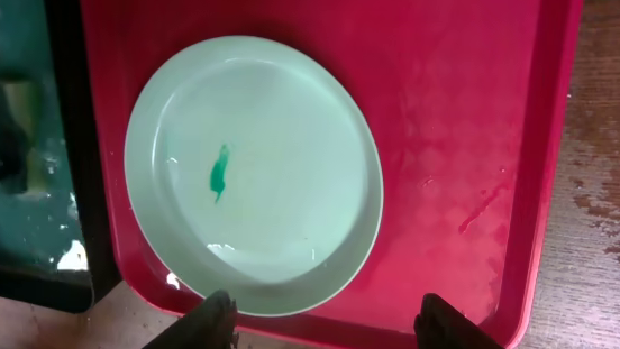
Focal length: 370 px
Where in the image do you see any tray, and how far from the camera (in metres)? Answer: x=450, y=111, 0.210 m
Depth to the spot at x=73, y=118, please. Answer: 0.260 m
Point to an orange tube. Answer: I don't see an orange tube.
what depth is the plate located at x=254, y=172 at Answer: 0.259 m
The spot at x=247, y=231 — depth? Answer: 0.271 m
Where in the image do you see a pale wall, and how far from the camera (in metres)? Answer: I don't see a pale wall.
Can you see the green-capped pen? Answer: no
